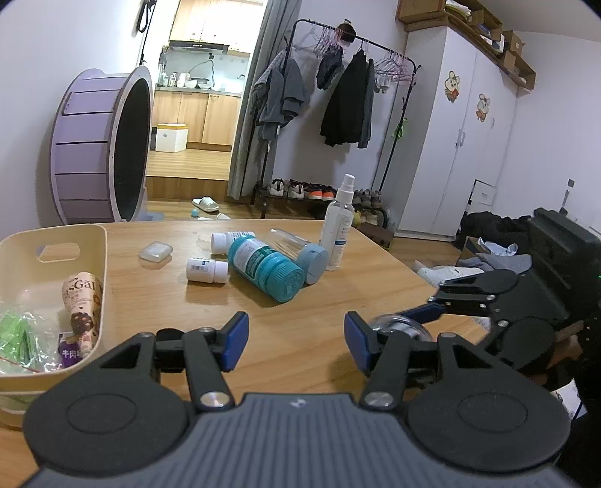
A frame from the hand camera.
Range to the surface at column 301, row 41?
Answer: The camera is 5.1 ft from the surface at column 301, row 41.
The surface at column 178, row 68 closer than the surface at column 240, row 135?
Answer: nope
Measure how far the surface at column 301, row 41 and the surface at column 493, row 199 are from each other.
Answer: The distance is about 7.6 ft.
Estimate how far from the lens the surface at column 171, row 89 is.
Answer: That's 8.9 ft.
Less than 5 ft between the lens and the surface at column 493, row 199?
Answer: nope
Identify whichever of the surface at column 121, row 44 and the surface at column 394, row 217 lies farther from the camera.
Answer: the surface at column 394, row 217
